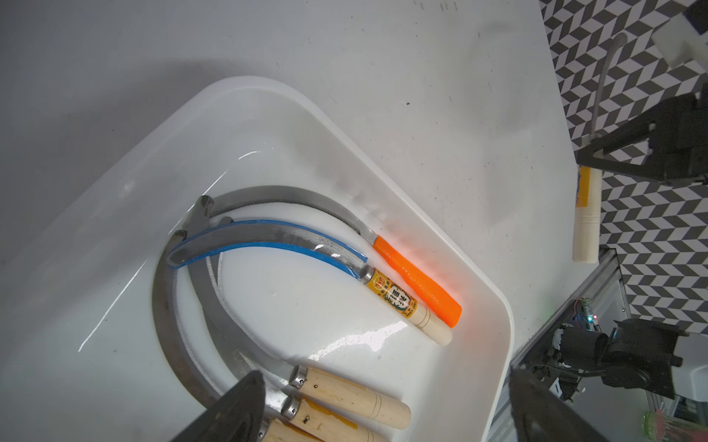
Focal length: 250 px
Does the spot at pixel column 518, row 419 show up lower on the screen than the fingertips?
Yes.

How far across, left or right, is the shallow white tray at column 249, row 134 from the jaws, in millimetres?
Roughly 101 millimetres left for the shallow white tray at column 249, row 134.

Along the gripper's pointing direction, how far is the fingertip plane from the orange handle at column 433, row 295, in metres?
0.168 metres forward.

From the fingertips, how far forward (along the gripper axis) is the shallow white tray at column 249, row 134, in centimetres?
Estimated 15.2 centimetres.

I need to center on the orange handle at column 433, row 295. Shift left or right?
From what I can see, right.

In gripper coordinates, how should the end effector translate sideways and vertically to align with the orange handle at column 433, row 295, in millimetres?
The alignment correction needed for the orange handle at column 433, row 295 in gripper coordinates is 71 millimetres right and 103 millimetres down.

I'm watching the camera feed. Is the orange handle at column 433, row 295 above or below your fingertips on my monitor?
In the photo, the orange handle at column 433, row 295 is above the fingertips.

